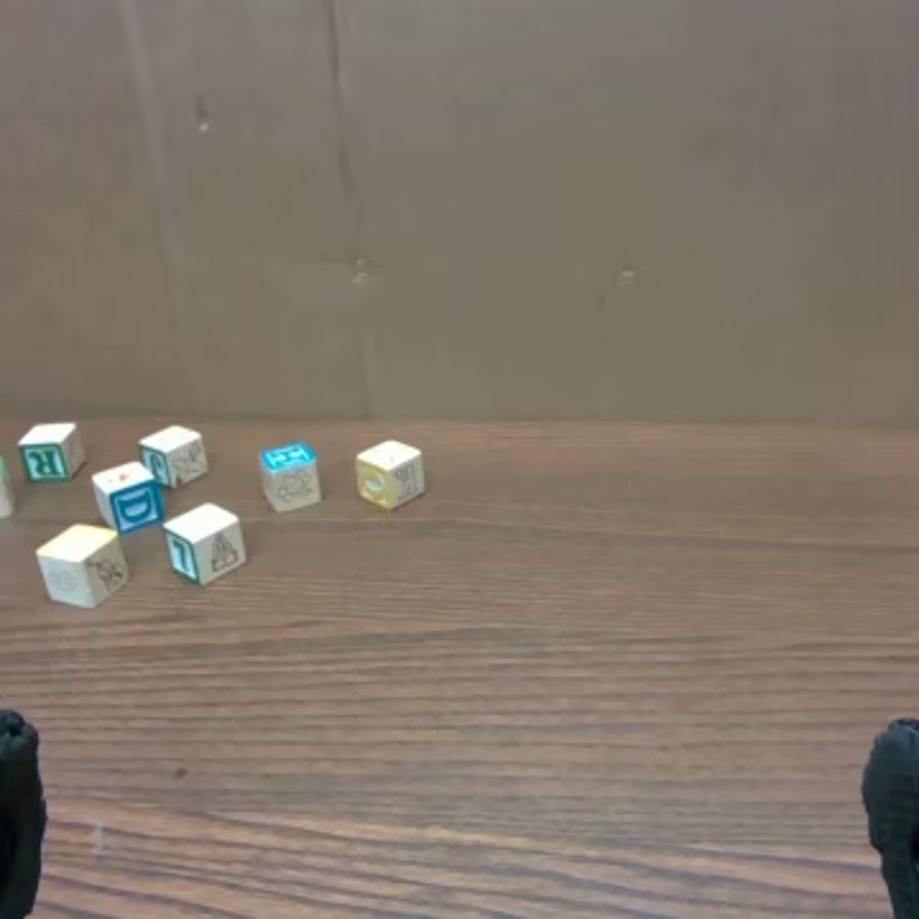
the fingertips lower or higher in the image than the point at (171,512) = lower
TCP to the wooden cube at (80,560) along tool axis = 0.29 m
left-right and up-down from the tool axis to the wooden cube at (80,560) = 0.21 m to the left, 0.16 m down
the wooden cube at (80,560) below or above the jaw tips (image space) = above
